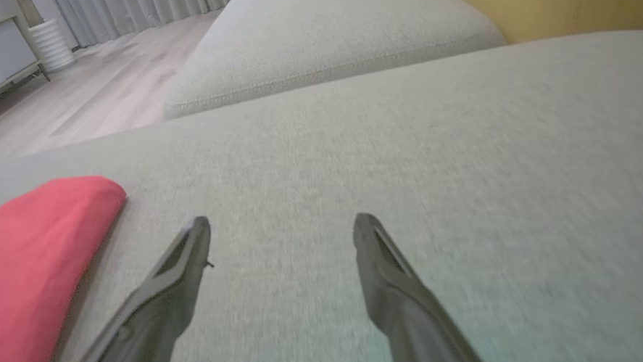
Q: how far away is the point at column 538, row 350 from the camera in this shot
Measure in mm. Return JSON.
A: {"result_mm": 136}
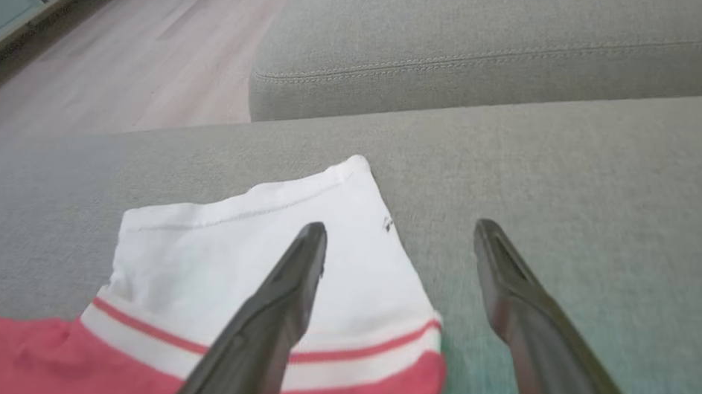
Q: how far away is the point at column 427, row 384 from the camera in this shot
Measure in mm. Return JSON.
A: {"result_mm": 118}
